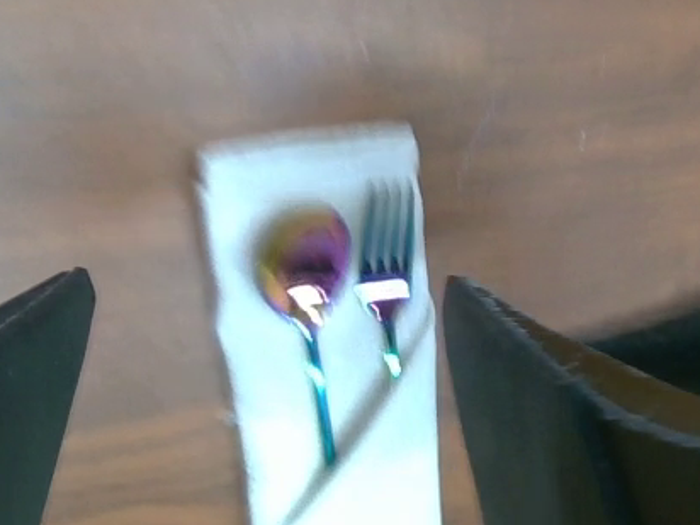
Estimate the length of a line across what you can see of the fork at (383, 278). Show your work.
Real size ≈ 2.3 cm
Endpoints: (359, 277), (410, 281)
Size in the image = sqrt((410 - 359)^2 + (281 - 277)^2) = 51 px
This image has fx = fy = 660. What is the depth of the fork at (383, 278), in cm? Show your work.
Distance from the camera = focal length * real size / size in the image = 660 * 2.3 / 51 = 29.8 cm
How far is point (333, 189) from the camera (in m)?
0.282
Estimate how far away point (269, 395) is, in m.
0.282
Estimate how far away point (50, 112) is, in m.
0.256
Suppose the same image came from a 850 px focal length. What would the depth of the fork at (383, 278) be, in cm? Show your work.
Distance from the camera = focal length * real size / size in the image = 850 * 2.3 / 51 = 38.3 cm
